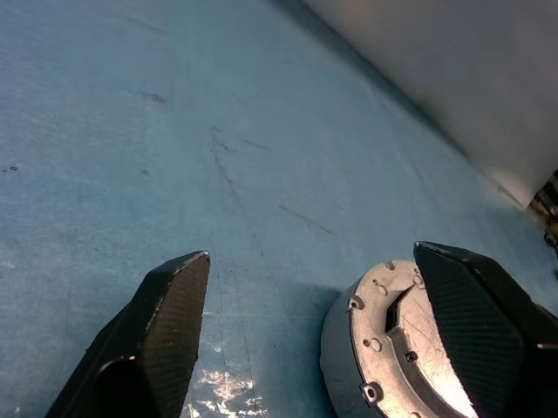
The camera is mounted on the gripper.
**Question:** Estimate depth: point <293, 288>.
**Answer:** The depth is 179 mm.

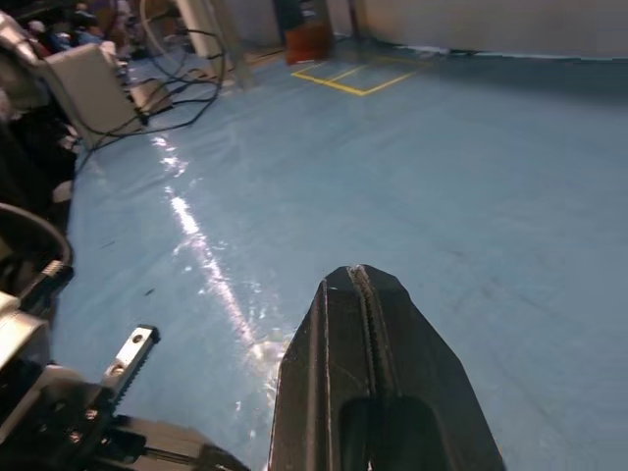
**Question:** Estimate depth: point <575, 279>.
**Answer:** The depth is 249 mm.

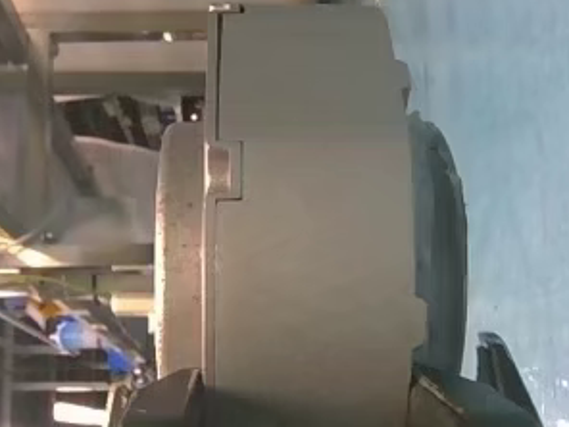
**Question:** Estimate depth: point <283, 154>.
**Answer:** The depth is 97 mm.

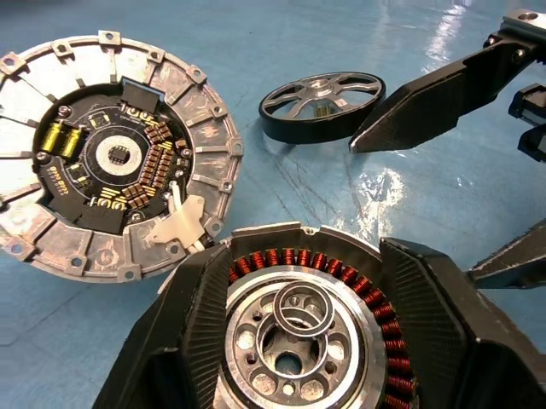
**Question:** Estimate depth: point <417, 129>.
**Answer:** The depth is 135 mm.

